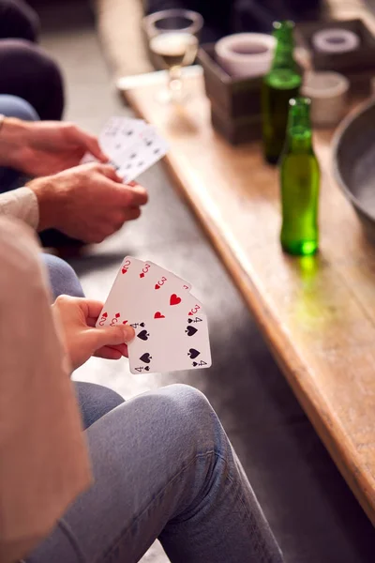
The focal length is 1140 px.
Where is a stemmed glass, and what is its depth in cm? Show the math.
Location: (173, 46)
Opposite edges: (172, 101), (175, 8)
Apparent size = √((175 − 172)² + (101 − 8)²) = 93 px
Actual size ≈ 16.6 cm
Depth = focal length × actual size ÷ apparent size = 1140 × 16.6 ÷ 93 = 203.5 cm
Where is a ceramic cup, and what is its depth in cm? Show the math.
Location: (246, 53)
Opposite edges: (217, 56), (274, 51)
Apparent size = √((274 − 217)² + (56 − 51)²) = 57 px
Actual size ≈ 9.7 cm
Depth = focal length × actual size ÷ apparent size = 1140 × 9.7 ÷ 57 = 194.0 cm
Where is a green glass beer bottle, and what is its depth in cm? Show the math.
Location: (299, 184)
Opposite edges: (299, 98), (299, 255)
Apparent size = 255 − 98 = 157 px
Actual size ≈ 22.0 cm
Depth = focal length × actual size ÷ apparent size = 1140 × 22.0 ÷ 157 = 159.7 cm
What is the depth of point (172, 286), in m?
1.307
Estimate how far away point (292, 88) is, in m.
1.770
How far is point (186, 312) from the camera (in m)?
1.313
